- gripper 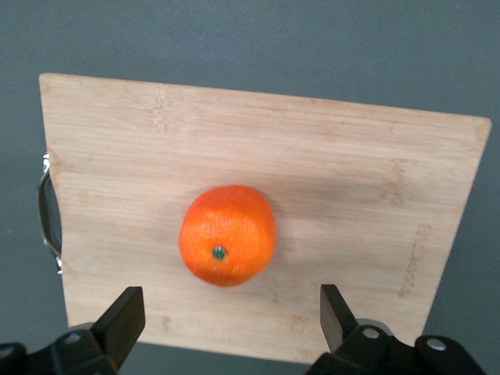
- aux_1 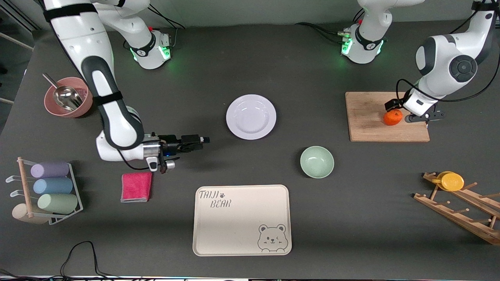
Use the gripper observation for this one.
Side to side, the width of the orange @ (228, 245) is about 6.6 cm.
